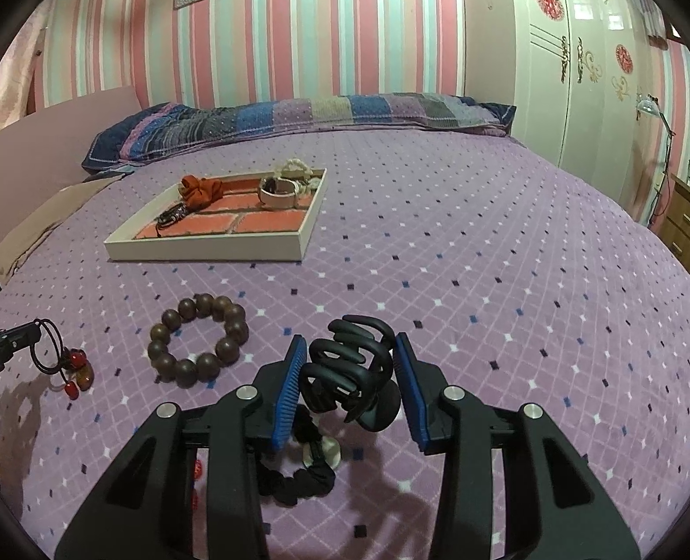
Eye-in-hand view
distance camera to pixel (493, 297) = 23.9 centimeters
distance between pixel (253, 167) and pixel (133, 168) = 82.4 centimeters
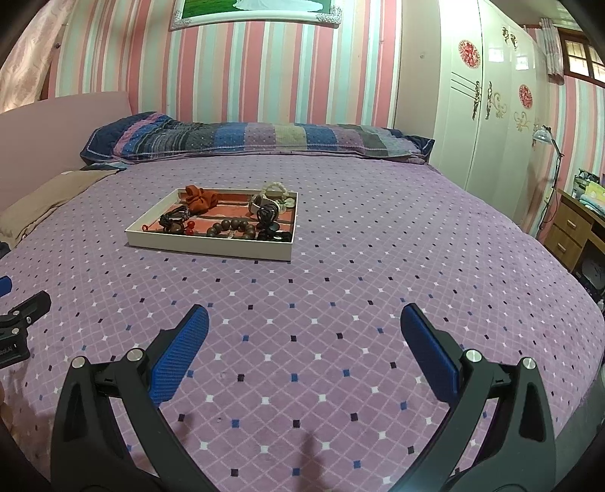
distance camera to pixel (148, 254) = 36.0 centimeters
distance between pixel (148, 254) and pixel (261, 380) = 31.0 centimeters
